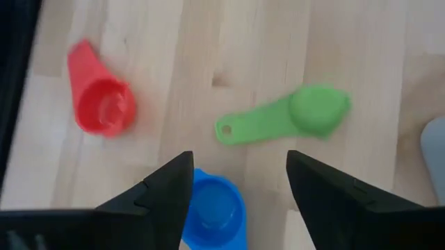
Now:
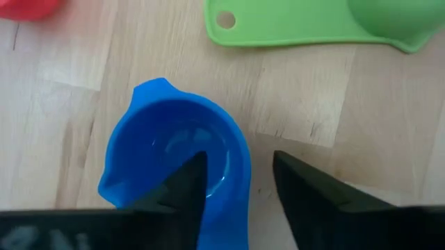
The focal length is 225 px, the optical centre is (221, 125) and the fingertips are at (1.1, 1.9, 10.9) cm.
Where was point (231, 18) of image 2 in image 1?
[229, 129]
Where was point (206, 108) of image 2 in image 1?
[221, 183]
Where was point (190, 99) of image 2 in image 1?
[213, 178]
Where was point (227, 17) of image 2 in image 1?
[227, 128]
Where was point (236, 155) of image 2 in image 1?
[238, 206]
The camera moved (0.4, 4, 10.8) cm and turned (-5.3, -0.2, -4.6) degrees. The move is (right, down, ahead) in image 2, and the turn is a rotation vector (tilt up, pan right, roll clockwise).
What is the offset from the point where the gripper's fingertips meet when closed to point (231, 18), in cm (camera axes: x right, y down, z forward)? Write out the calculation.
In image 1: (229, 129)
Lens distortion: small
Without the rotation = (229, 129) rotated by (5.3, 0.2, 4.6) degrees = (230, 109)
Parallax in y = 109 - 18 = 91 px
Pixels from centre = 109 - 125 = -16 px
Depth = (focal length × move down - pixels from centre × move ahead) / parallax = (225 × 4 - (-16) × 10.8) / 91 = (900 - (-172.8)) / 91 = 1072.8 / 91 = 11.8 cm
Right of the camera = (x - centre x) × depth / focal length = (231 - 221) × 11.8 / 225 = 0.5 cm
Down from the camera = (y - centre y) × depth / focal length = (18 - 125) × 11.8 / 225 = -5.6 cm
From the fingertips = (right, down, depth) - fingertips = (0.5, -5.6, 11.8) - (1.1, 1.9, 10.9) = (-0.6, -7.5, 0.9) cm
Between the fingers? no
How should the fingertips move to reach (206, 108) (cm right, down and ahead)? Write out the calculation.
In image 1: (221, 183)
Lens distortion: small
Without the rotation = (221, 183) rotated by (5.3, 0.2, 4.6) degrees = (218, 161)
Parallax in y = 161 - 108 = 53 px
Pixels from centre = 161 - 125 = 36 px
Depth = (focal length × move down - pixels from centre × move ahead) / parallax = (225 × 4 - 36 × 10.8) / 53 = (900 - 388.8) / 53 = 511.2 / 53 = 9.6 cm
Right of the camera = (x - centre x) × depth / focal length = (206 - 221) × 9.6 / 225 = -0.6 cm
Down from the camera = (y - centre y) × depth / focal length = (108 - 125) × 9.6 / 225 = -0.7 cm
From the fingertips = (right, down, depth) - fingertips = (-0.6, -0.7, 9.6) - (1.1, 1.9, 10.9) = (-1.7, -2.6, -1.3) cm
Between the fingers? no
